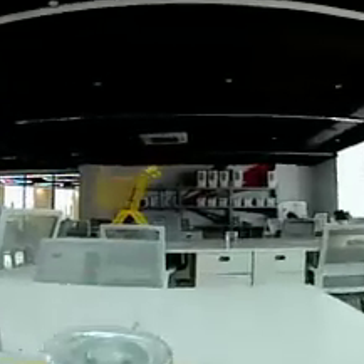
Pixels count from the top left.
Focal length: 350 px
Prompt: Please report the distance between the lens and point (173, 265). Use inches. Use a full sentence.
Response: Point (173, 265) appears at a camera distance of 104.7 in.

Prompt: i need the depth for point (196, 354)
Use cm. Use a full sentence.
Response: The depth of point (196, 354) is 55.7 cm.

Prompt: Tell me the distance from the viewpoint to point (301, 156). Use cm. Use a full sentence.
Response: Point (301, 156) lies at roughly 565.3 cm from the camera.

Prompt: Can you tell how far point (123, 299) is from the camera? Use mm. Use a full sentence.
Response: Seen from the camera, point (123, 299) lies at a depth of 945 mm.

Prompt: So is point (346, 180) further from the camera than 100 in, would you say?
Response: yes

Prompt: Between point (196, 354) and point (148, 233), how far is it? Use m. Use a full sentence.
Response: distance from point (148, 233) to point (196, 354) is roughly 1.786 m

